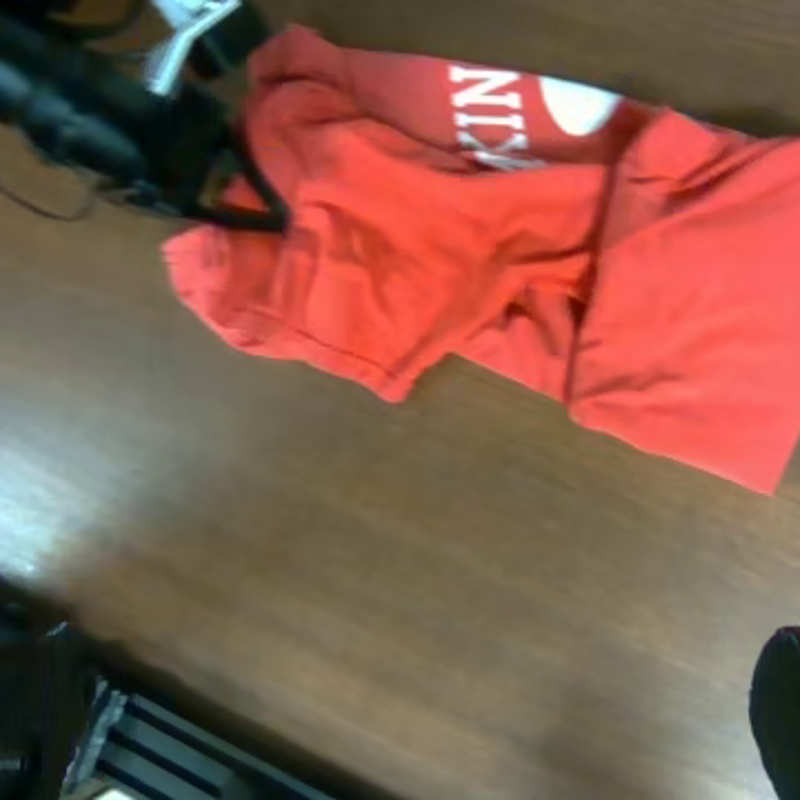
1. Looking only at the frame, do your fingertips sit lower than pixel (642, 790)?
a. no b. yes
a
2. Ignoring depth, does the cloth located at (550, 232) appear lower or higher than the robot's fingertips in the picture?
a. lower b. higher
b
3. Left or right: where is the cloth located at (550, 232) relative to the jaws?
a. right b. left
a
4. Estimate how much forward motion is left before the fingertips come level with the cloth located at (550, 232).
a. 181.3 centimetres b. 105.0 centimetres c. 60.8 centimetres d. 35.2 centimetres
d
